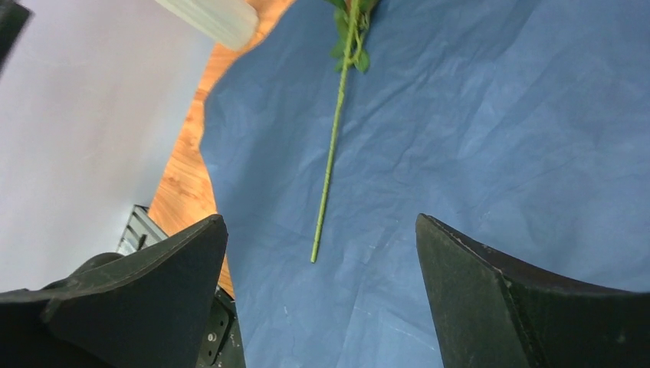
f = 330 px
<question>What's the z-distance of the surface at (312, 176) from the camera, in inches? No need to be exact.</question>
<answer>About 15 inches</answer>
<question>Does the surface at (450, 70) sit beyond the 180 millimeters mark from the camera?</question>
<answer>Yes</answer>
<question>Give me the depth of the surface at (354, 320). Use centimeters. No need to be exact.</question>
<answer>About 30 centimeters</answer>
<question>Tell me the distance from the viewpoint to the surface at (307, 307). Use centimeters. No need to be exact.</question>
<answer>About 34 centimeters</answer>
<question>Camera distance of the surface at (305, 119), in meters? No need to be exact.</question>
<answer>About 0.42 meters</answer>
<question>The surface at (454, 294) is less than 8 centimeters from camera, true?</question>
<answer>No</answer>
